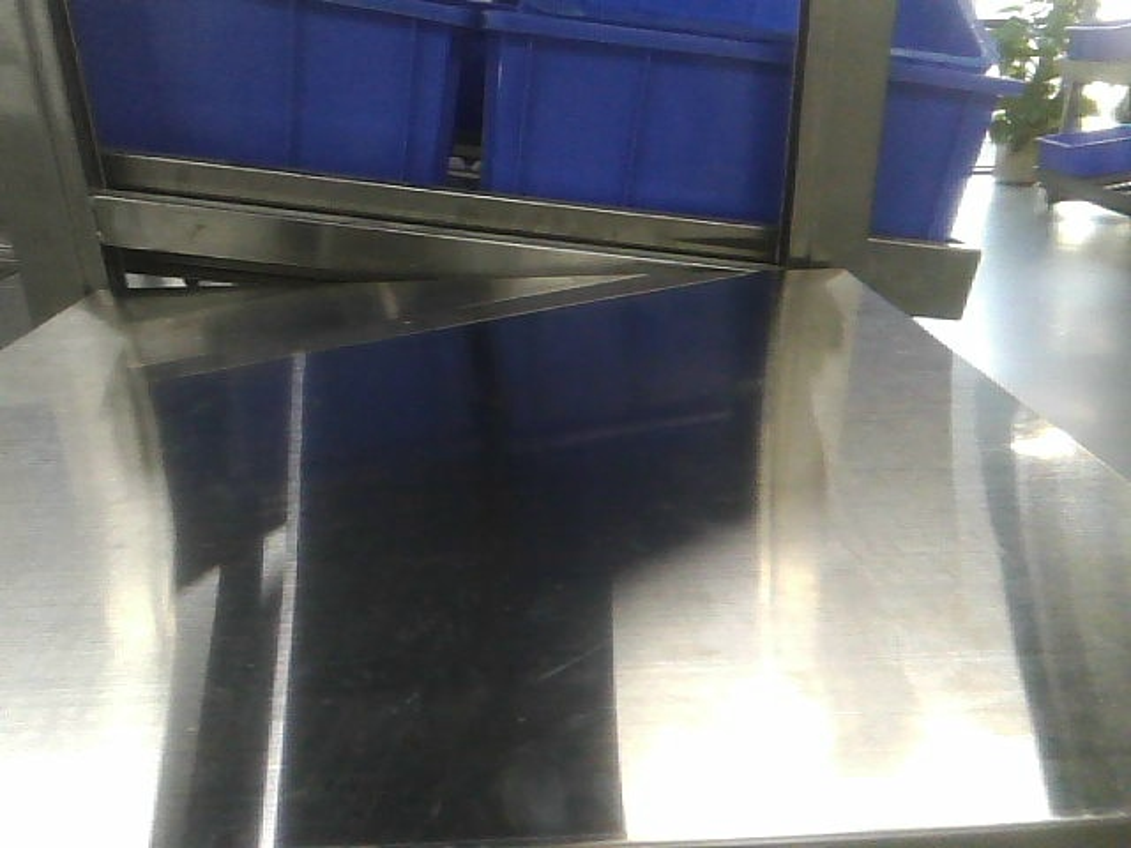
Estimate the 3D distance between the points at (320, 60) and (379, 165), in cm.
9.8
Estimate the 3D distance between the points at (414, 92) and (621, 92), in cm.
18.3
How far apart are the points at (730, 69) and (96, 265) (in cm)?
55.2
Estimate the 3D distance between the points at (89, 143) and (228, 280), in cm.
15.1
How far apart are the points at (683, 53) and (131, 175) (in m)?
0.473
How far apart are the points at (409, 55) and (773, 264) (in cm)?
36.8
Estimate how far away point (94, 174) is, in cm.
69.1
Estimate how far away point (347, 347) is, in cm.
78.6
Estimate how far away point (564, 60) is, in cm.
74.6
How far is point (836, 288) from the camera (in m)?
0.741
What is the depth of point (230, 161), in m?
0.780
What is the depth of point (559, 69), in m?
0.747
